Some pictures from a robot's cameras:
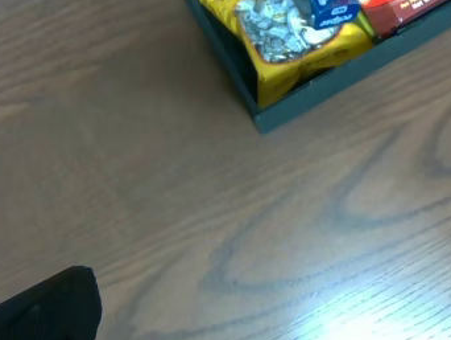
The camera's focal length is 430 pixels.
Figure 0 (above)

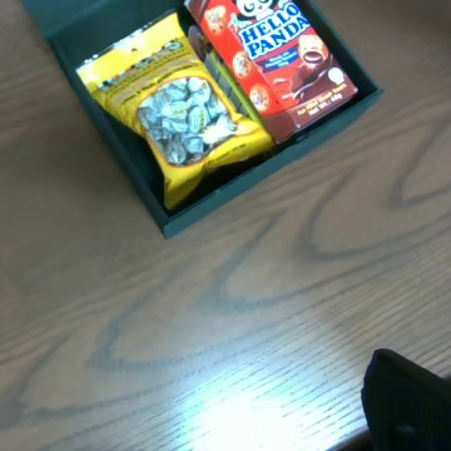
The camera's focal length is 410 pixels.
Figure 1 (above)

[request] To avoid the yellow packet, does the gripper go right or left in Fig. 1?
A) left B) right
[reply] B)
